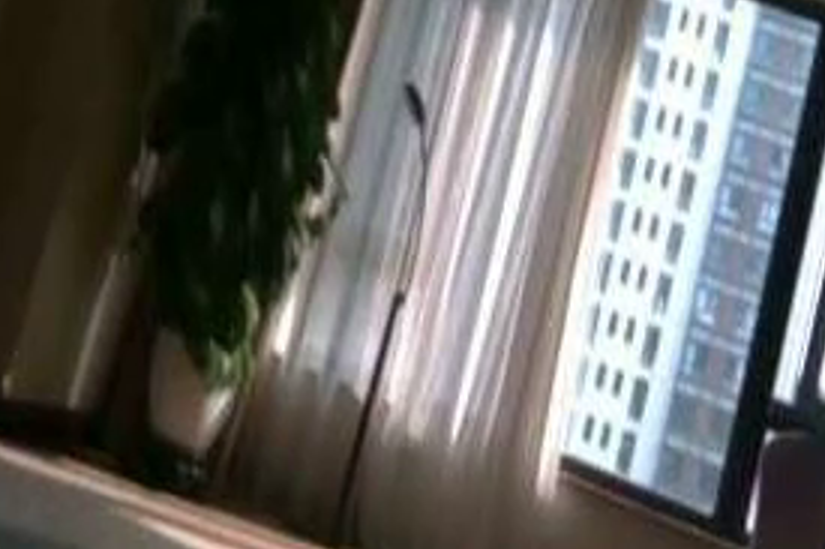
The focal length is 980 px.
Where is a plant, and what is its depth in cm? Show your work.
Position in the image: (244, 106)
Opposite edges: (147, 144), (331, 163)
Size in pixels = √((331 - 147)² + (163 - 144)²) = 185 px
Real size ≈ 63.5 cm
Depth = focal length · real size / size in pixels = 980 · 63.5 / 185 = 336.4 cm
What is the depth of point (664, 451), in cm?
409.3
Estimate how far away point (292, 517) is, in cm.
390.9
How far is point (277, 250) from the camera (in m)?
3.39
